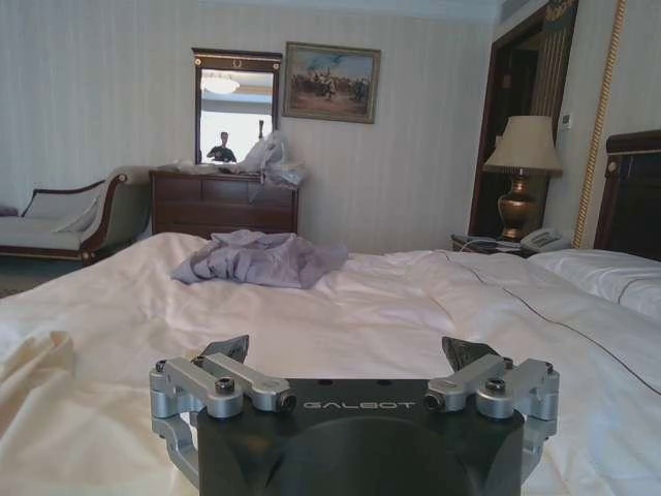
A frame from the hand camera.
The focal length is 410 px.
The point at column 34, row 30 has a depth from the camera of 331.4cm.
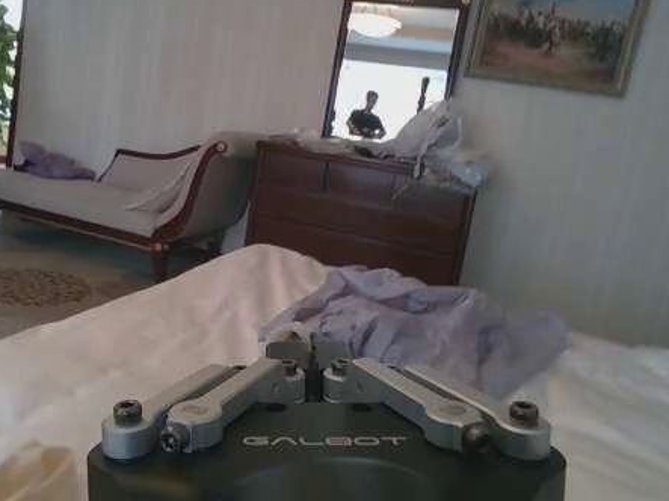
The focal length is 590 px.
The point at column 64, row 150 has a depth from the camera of 400.5cm.
